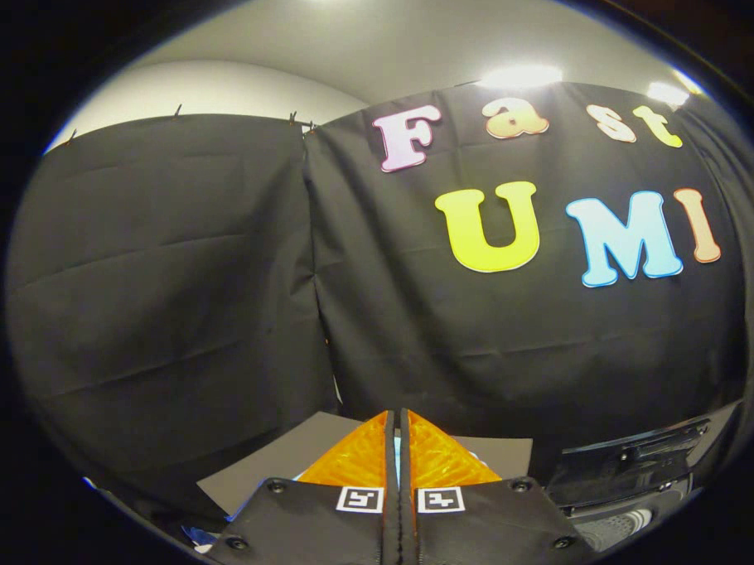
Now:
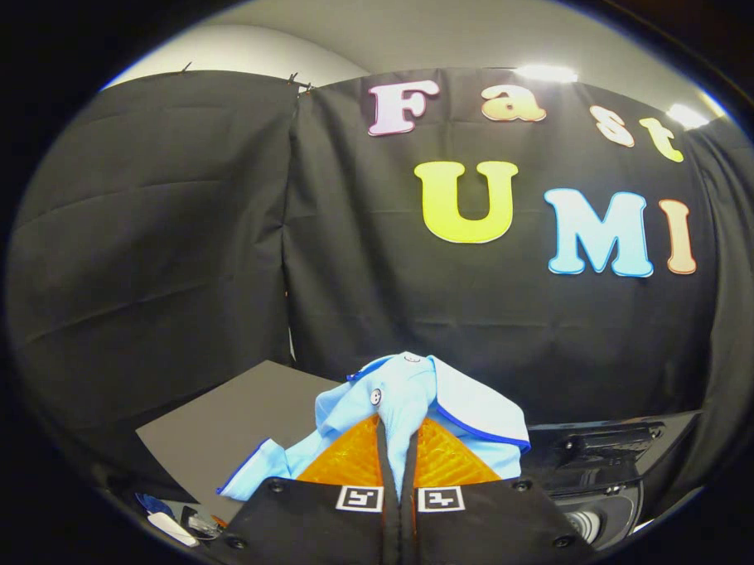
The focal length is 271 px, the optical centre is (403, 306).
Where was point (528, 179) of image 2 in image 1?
[546, 195]
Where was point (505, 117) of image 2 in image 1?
[510, 133]
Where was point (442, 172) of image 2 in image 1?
[462, 202]
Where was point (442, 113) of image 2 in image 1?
[449, 138]
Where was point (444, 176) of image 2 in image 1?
[465, 205]
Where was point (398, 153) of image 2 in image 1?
[416, 187]
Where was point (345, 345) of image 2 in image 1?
[392, 385]
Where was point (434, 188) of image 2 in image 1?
[458, 219]
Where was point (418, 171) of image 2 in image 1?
[438, 203]
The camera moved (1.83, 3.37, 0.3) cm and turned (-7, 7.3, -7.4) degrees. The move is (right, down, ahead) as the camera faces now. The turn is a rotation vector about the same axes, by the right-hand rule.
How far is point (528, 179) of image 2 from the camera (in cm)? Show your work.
In image 1: (546, 195)
Lens distortion: too large to triangulate
Depth by eye ≈ 70.8 cm
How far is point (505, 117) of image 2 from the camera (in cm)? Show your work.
In image 1: (510, 133)
Lens distortion: too large to triangulate
Depth by eye ≈ 67.4 cm
